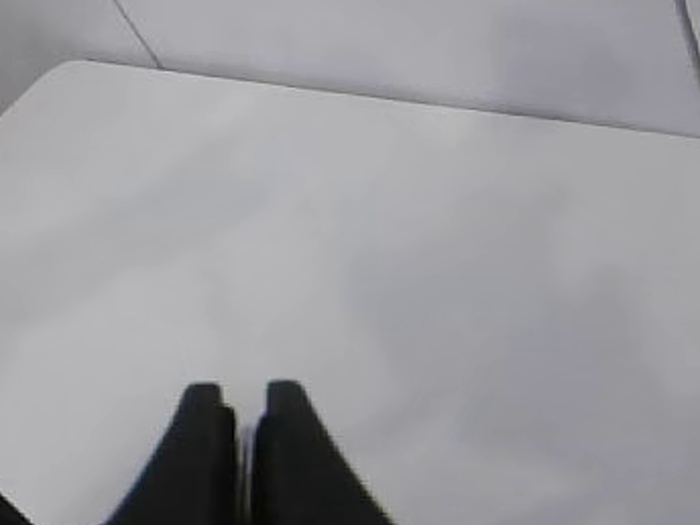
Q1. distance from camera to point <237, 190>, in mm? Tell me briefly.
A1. The depth of point <237, 190> is 535 mm.

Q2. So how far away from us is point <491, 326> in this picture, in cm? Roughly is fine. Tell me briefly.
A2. Point <491, 326> lies at roughly 39 cm from the camera.

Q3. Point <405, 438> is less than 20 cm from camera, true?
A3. no

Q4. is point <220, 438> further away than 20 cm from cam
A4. no

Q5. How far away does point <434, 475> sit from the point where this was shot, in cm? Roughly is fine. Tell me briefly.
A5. The z-distance from the camera to point <434, 475> is 36 cm.

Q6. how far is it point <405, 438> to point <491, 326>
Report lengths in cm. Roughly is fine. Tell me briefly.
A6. Straight-line distance, point <405, 438> to point <491, 326>: 6 cm.

